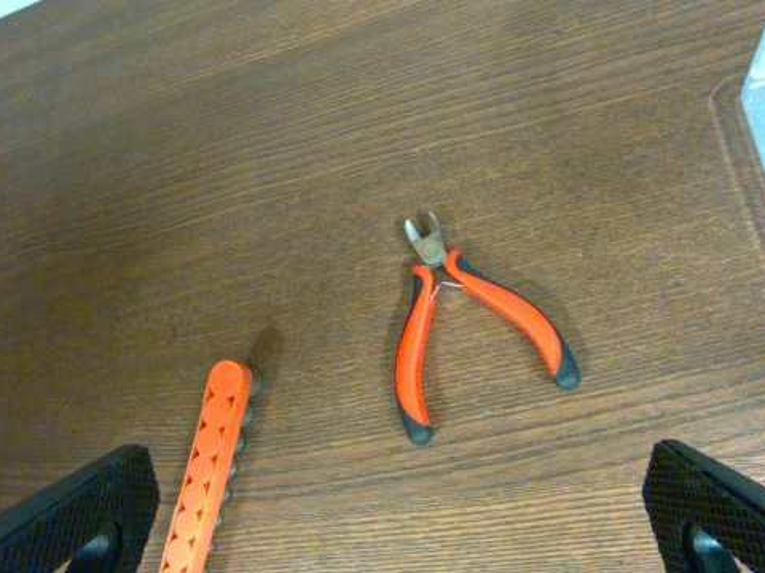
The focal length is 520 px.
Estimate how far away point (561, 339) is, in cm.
22.5
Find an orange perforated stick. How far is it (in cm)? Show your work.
Pixel: (231, 379)
Edge pixels: (188, 464), (231, 475)
Apparent size = √((231 − 188)² + (475 − 464)²) = 44 px
Real size ≈ 2.1 cm
Depth = focal length × real size ÷ apparent size = 520 × 2.1 ÷ 44 = 24.8 cm
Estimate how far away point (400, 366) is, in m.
0.24
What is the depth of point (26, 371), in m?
0.33
